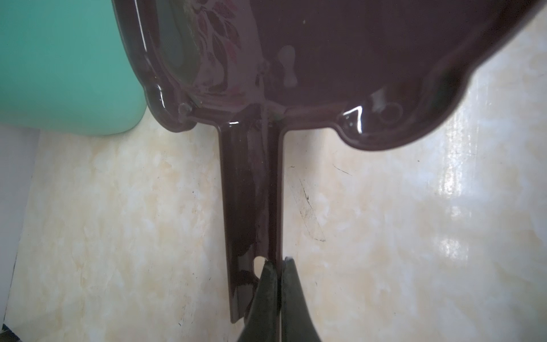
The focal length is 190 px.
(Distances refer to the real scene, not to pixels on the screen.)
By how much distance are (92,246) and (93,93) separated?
209mm

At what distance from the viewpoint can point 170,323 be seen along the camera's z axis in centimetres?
21.6

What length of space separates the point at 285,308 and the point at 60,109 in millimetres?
272

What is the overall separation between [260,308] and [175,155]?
217mm

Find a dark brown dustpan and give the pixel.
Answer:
(341, 59)

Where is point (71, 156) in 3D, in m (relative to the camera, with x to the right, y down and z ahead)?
(-0.342, -0.011, 0.319)

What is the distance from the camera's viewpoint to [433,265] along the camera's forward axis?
14.1cm

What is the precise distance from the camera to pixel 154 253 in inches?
9.22

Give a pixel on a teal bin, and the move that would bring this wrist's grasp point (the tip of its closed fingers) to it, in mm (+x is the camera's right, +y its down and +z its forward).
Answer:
(59, 59), offset (-197, -139, 80)

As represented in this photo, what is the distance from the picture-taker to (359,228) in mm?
160

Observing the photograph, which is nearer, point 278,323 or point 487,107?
point 278,323

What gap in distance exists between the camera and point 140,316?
23.2cm

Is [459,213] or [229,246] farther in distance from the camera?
[459,213]

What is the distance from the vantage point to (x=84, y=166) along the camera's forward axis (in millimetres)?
303

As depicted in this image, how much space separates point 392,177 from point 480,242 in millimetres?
66

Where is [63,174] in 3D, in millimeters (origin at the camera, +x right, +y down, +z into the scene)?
(-359, 18, 322)

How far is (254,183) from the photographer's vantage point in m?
0.091

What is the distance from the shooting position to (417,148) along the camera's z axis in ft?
0.495

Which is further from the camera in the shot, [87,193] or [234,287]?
[87,193]
